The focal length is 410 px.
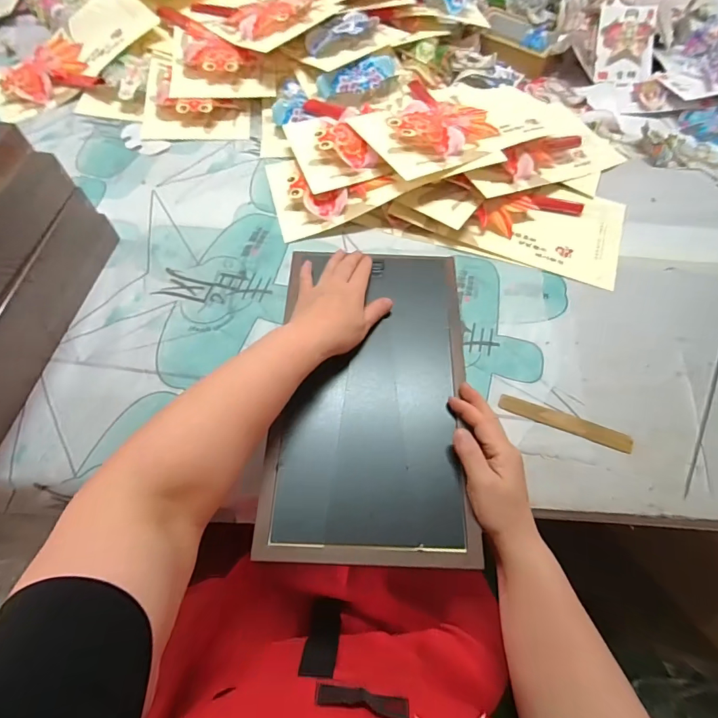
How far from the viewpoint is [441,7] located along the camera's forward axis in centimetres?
79.7

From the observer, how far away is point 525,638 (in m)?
0.334

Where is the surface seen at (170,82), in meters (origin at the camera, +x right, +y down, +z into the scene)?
(-0.325, -0.475, 0.727)

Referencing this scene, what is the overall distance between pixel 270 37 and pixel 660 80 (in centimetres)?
70.2

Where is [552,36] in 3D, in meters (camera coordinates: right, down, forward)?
(0.364, -0.605, 0.798)

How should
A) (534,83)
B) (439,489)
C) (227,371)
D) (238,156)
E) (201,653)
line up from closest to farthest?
1. (227,371)
2. (439,489)
3. (201,653)
4. (238,156)
5. (534,83)

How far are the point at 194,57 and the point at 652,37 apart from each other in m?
0.870

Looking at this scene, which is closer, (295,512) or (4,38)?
(295,512)

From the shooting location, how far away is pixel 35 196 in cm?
44.7

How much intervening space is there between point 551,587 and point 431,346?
0.250 m

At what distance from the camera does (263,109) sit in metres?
0.729

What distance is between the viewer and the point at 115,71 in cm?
75.5

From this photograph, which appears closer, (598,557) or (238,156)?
(238,156)

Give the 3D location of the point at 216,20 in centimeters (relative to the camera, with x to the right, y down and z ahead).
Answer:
(-26.1, -61.8, 77.6)

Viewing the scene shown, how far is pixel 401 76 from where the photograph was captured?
71.3 cm

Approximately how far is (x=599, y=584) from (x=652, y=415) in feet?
2.517

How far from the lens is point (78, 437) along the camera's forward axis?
0.438m

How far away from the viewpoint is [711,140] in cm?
73.0

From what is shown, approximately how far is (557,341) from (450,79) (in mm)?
575

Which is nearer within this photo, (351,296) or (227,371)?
(227,371)

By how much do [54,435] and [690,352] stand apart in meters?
0.746

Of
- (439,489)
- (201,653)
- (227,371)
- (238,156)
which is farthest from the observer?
(238,156)

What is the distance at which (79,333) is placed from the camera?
50.9 cm
